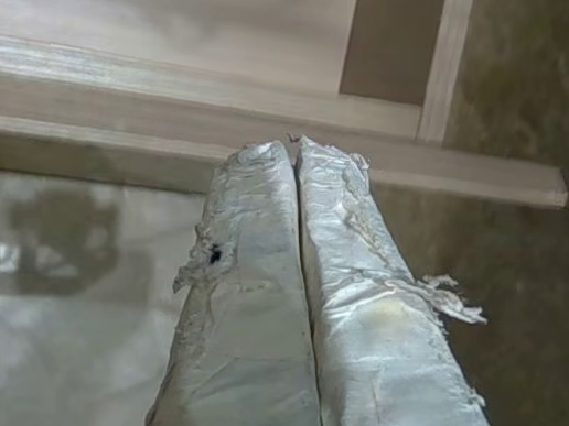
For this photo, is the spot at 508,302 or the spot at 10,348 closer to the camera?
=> Looks like the spot at 508,302.
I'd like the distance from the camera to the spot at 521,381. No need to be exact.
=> It's 20 inches away.
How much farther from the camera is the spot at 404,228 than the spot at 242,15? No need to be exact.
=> 8 inches, approximately.
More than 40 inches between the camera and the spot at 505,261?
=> No
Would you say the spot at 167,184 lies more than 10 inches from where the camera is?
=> Yes
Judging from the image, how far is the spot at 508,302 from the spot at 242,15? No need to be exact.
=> Roughly 11 inches in a straight line.
